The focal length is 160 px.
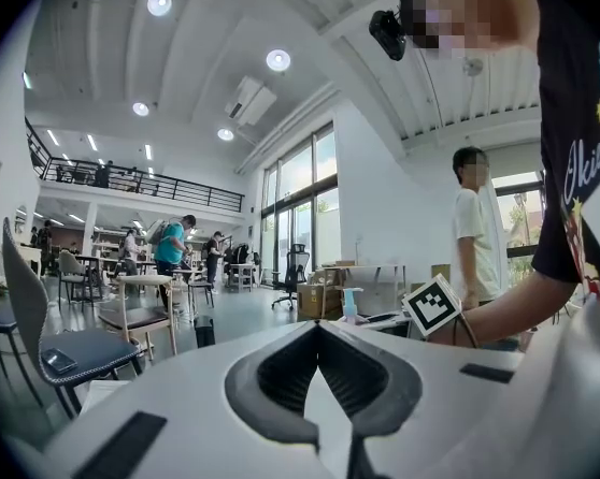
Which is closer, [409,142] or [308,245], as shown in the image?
[409,142]

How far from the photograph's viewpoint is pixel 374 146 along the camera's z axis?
242.8 cm

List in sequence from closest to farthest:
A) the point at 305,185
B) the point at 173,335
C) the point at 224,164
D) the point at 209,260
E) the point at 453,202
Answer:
1. the point at 173,335
2. the point at 453,202
3. the point at 209,260
4. the point at 305,185
5. the point at 224,164

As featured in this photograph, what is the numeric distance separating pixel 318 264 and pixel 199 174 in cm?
528.1

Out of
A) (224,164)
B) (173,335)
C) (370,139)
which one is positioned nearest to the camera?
(173,335)

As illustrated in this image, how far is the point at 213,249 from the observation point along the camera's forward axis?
3.709 metres

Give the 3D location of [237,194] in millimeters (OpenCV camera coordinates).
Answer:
(-2519, -1779, 6220)

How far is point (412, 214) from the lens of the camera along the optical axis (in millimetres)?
1946

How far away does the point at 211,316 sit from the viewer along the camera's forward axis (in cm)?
210.0

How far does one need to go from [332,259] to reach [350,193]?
1364 millimetres

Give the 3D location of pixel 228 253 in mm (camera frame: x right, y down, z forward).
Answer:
(-2332, 465, 5098)

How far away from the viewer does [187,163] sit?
494.6cm

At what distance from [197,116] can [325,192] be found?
5.132 meters

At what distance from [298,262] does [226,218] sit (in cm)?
405.2

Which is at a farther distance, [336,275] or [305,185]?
[305,185]

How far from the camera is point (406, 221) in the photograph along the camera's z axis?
2.001 meters

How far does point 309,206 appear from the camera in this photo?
13.043 ft

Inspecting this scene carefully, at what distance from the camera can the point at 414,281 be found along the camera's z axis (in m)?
1.846

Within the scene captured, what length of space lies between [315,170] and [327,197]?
0.910 meters

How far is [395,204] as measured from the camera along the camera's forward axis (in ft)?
7.036

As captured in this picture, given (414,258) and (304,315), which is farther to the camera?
(304,315)

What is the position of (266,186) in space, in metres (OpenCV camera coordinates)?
(-1.236, -1.923, 5.705)

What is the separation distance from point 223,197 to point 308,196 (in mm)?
3699
